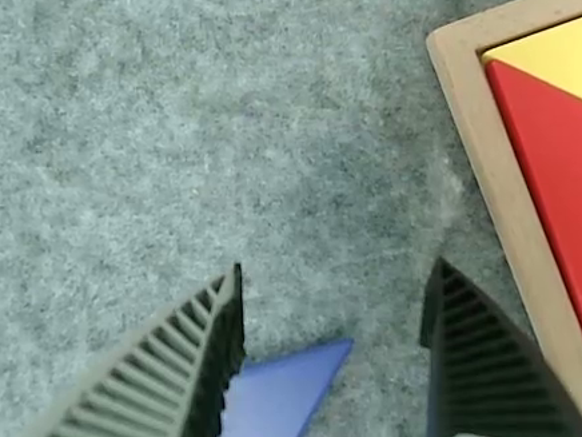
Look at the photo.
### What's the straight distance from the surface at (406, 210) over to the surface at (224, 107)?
approx. 6.4 centimetres

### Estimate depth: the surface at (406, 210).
approx. 18.0 centimetres

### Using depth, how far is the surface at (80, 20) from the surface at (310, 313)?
approx. 11.5 centimetres

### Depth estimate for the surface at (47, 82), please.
approx. 18.9 centimetres

